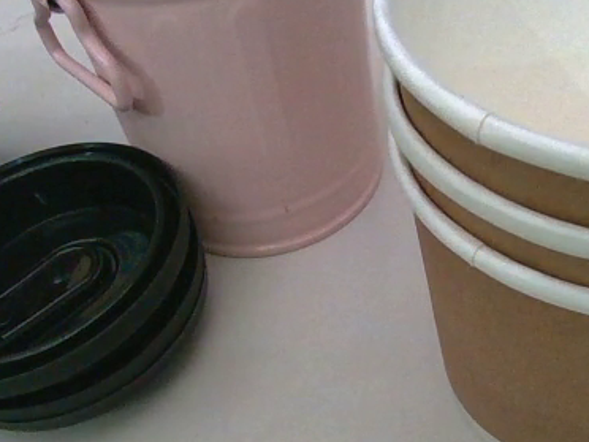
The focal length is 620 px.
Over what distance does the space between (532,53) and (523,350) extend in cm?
6.7

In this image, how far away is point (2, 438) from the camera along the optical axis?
0.191m

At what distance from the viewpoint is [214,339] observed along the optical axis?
0.662 feet

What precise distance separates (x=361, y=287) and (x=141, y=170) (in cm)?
7.9

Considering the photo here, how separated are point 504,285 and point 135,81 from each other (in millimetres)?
122

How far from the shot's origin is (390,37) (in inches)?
3.61

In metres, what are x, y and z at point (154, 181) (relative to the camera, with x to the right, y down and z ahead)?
(-0.042, -0.012, 0.192)

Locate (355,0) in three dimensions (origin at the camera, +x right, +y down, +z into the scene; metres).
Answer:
(0.018, -0.065, 0.187)

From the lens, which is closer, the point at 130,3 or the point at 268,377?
the point at 130,3

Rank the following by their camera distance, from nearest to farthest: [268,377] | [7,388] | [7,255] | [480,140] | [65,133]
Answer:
[480,140] → [7,388] → [268,377] → [7,255] → [65,133]

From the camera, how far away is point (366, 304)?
201mm

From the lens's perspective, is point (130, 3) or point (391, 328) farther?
point (391, 328)

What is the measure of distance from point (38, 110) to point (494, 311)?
0.273 m

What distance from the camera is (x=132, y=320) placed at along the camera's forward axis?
164mm

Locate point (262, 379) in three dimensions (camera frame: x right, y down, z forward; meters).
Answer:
(-0.010, 0.048, 0.189)

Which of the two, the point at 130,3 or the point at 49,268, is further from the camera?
the point at 49,268

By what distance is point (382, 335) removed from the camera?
0.192m

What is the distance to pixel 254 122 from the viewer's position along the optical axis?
18.5 centimetres

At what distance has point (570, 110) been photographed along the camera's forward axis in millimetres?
142

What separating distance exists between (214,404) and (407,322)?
64 mm

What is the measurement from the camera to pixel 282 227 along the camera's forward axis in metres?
0.216

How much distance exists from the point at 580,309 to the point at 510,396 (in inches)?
1.82

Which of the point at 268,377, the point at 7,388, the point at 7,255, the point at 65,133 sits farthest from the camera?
the point at 65,133
